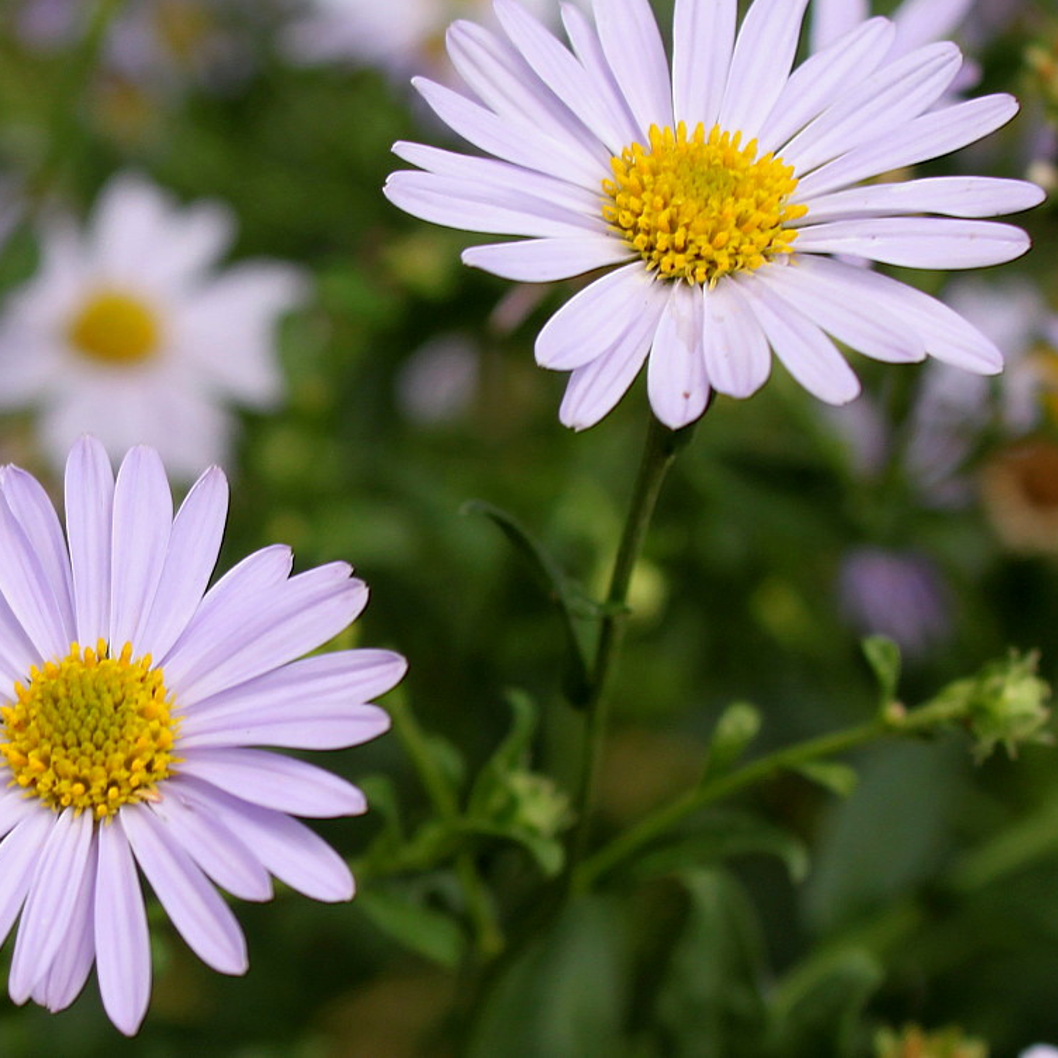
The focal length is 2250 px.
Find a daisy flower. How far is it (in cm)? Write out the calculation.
Location: (712, 189)
Edge pixels: (397, 144), (1027, 245)
Apparent span = sqrt((1027 - 397)^2 + (245 - 144)^2) = 638 px
Real span: about 3.8 cm
Distance from the camera = focal length * real span / apparent span = 2250 * 3.8 / 638 = 13.4 cm
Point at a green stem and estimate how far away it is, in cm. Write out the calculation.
Location: (616, 626)
Edge pixels: (570, 888), (659, 424)
Apparent span = sqrt((659 - 570)^2 + (888 - 424)^2) = 472 px
Real span: about 2.7 cm
Distance from the camera = focal length * real span / apparent span = 2250 * 2.7 / 472 = 12.9 cm
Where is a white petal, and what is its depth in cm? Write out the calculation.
Location: (916, 241)
Edge pixels: (798, 238), (1029, 246)
Apparent span = sqrt((1029 - 798)^2 + (246 - 238)^2) = 231 px
Real span: about 1.3 cm
Distance from the camera = focal length * real span / apparent span = 2250 * 1.3 / 231 = 12.7 cm
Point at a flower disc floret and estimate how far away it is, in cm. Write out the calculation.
Location: (701, 203)
Edge pixels: (602, 186), (799, 217)
Apparent span = sqrt((799 - 602)^2 + (217 - 186)^2) = 199 px
Real span: about 1.2 cm
Distance from the camera = focal length * real span / apparent span = 2250 * 1.2 / 199 = 13.6 cm
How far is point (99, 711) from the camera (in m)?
0.130
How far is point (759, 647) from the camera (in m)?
0.221
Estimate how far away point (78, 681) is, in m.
0.132
